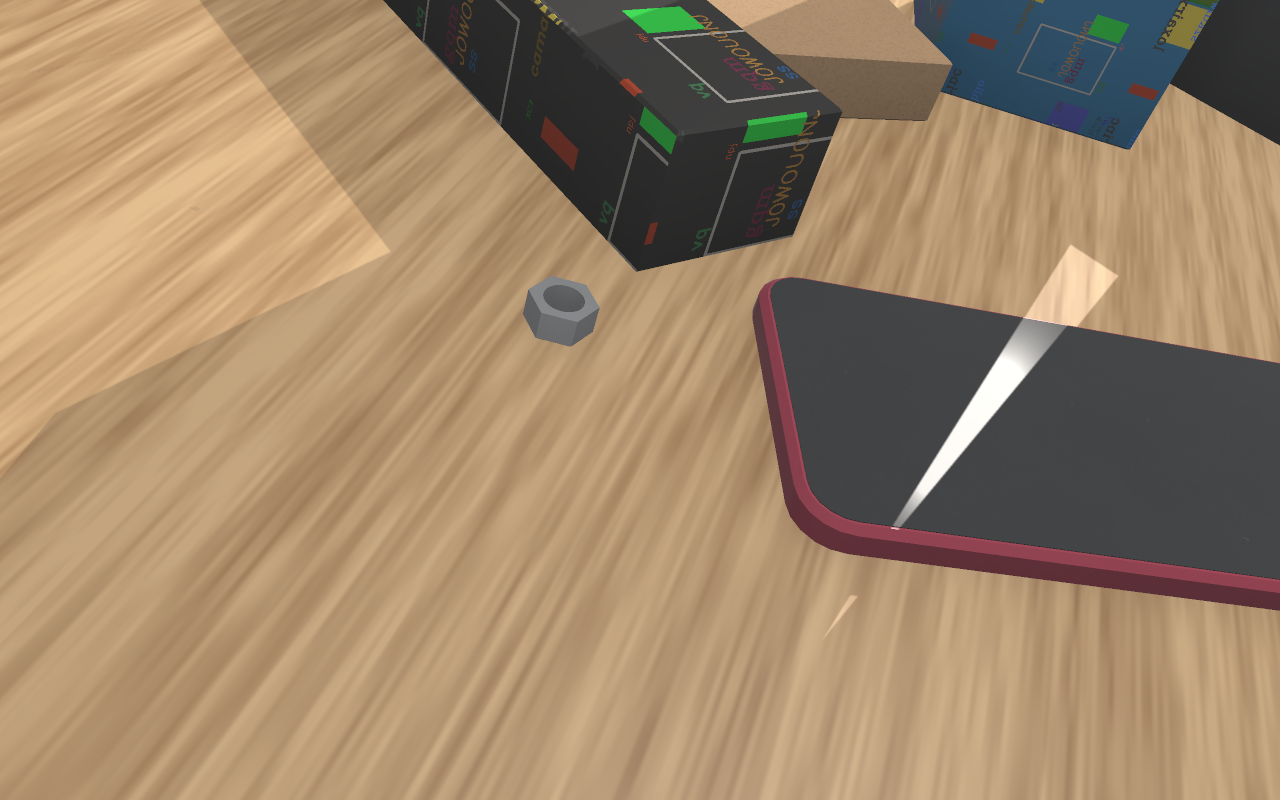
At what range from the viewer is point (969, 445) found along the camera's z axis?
229mm

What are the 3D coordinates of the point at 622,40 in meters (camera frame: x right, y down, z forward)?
(-0.004, -0.080, 0.259)

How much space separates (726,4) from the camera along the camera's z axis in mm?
330

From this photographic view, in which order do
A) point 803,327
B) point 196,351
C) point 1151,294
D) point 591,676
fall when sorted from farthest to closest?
point 1151,294
point 803,327
point 196,351
point 591,676

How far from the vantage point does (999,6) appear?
351 millimetres

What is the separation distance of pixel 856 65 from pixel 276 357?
7.56 inches

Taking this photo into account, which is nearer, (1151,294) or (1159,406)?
(1159,406)

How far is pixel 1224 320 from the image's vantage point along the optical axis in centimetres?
30.8

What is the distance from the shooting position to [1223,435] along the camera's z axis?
253mm

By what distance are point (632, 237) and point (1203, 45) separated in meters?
0.27

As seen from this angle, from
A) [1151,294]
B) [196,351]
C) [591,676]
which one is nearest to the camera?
[591,676]

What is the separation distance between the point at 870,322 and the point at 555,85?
89 millimetres

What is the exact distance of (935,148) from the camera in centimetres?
34.1

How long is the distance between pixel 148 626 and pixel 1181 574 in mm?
180

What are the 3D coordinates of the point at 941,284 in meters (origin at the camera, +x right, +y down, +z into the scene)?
(0.074, -0.028, 0.287)

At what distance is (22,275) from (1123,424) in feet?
0.72

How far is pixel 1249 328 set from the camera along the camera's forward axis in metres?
0.31

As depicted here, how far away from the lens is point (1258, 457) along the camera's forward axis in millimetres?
250

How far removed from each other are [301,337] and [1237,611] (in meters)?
0.19

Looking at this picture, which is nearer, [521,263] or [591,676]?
[591,676]

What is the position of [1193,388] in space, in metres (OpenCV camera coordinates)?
(0.126, -0.003, 0.264)

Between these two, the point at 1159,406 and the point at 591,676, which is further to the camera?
the point at 1159,406

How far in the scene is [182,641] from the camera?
16.6cm
